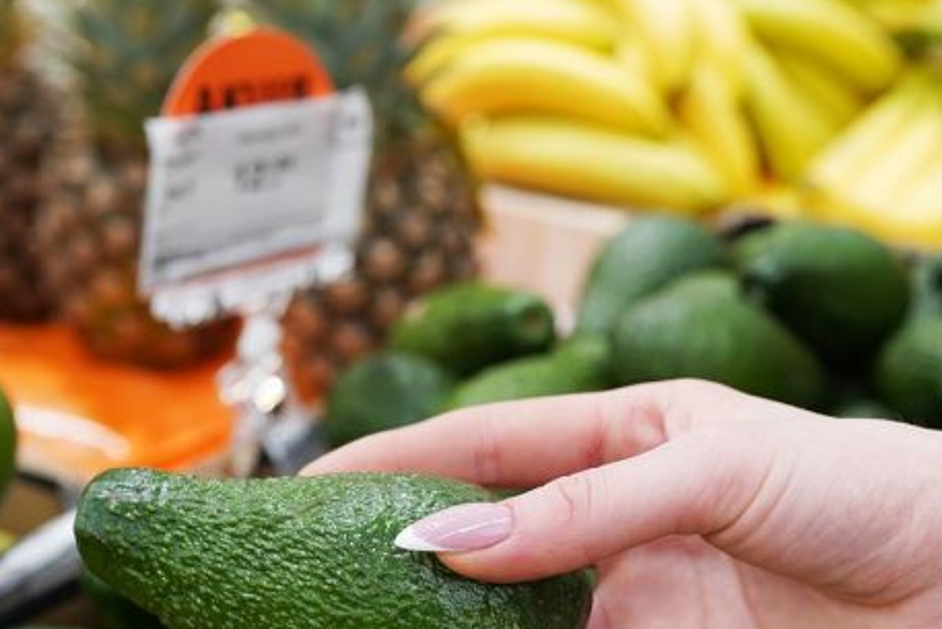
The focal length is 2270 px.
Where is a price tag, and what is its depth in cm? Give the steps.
Location: (252, 180)
Endpoints: (194, 322), (301, 46)
Apparent size = sqrt((301 - 194)^2 + (322 - 46)^2) = 296 px
Real size: about 12.9 cm
Depth = focal length * real size / apparent size = 2270 * 12.9 / 296 = 98.9 cm
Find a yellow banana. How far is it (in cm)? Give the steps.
Location: (592, 163)
Endpoints: (462, 141), (728, 190)
Apparent size = sqrt((728 - 462)^2 + (190 - 141)^2) = 270 px
Real size: about 16.2 cm
Depth = focal length * real size / apparent size = 2270 * 16.2 / 270 = 136.2 cm
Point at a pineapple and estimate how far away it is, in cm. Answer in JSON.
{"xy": [361, 42], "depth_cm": 112.0}
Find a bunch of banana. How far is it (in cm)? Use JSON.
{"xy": [930, 166], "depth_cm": 135.7}
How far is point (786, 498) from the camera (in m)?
0.743
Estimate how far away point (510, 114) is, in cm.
142.9
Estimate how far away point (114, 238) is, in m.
1.169
